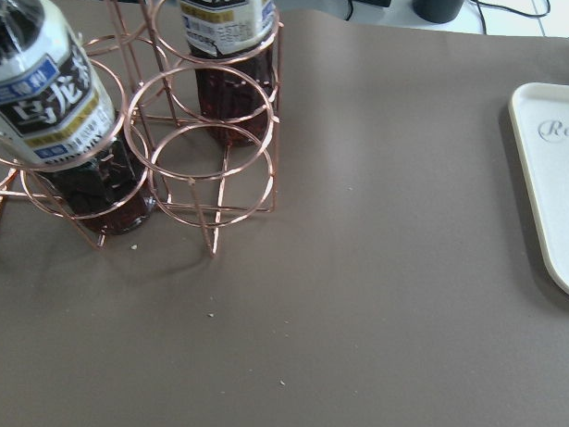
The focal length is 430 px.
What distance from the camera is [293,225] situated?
13.95 inches

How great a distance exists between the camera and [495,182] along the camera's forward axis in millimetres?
385

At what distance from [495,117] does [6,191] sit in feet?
1.46

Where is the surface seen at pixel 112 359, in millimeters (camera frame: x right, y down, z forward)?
(-120, 102, 299)

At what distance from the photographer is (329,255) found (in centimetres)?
34.4

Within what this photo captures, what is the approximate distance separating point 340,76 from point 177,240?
0.23 meters

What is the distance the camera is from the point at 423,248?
1.150 feet

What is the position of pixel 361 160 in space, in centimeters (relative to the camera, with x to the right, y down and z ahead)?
(6.9, -4.7, 38.8)

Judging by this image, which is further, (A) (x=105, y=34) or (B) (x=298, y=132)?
(A) (x=105, y=34)

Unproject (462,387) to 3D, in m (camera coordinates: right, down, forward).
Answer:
(0.125, 0.123, 0.302)

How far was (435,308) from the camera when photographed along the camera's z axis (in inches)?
12.91

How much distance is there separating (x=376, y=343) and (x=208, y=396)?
0.12 metres

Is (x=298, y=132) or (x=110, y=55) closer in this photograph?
(x=298, y=132)

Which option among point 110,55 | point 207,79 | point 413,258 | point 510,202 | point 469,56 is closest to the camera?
point 207,79

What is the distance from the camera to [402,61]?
0.45 meters

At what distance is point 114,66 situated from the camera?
41.9cm

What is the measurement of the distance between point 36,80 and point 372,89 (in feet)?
1.03

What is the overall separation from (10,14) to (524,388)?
1.227 feet

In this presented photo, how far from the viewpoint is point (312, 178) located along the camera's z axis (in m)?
0.38

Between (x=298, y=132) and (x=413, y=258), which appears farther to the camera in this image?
(x=298, y=132)

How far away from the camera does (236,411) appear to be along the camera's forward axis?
28.8cm

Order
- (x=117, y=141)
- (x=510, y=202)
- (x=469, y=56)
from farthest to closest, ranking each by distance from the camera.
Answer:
(x=469, y=56) → (x=510, y=202) → (x=117, y=141)

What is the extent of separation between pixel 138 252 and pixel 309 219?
0.456 ft
